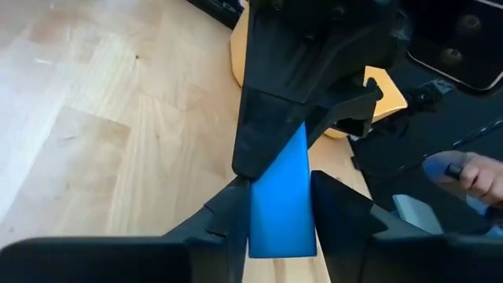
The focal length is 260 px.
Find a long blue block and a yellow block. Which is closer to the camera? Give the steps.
Long blue block: at (281, 222), depth ~ 9.3 cm
Yellow block: at (391, 103), depth ~ 39.4 cm
Depths: 9.3 < 39.4
Answer: long blue block
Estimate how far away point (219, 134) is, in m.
0.274
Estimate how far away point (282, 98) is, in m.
0.101
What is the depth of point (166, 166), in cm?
21.2
